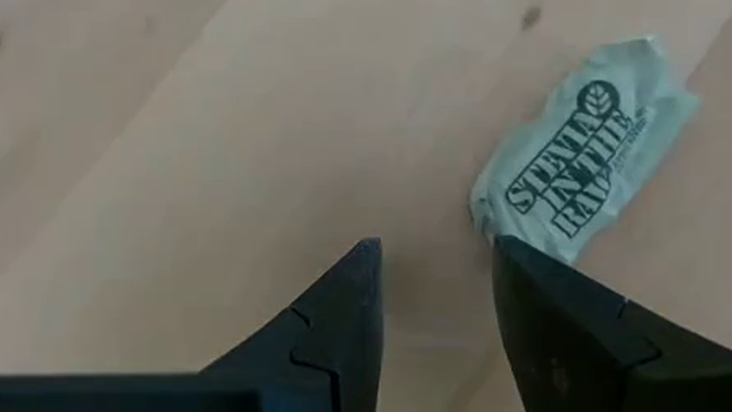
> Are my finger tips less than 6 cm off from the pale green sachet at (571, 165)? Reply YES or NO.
YES
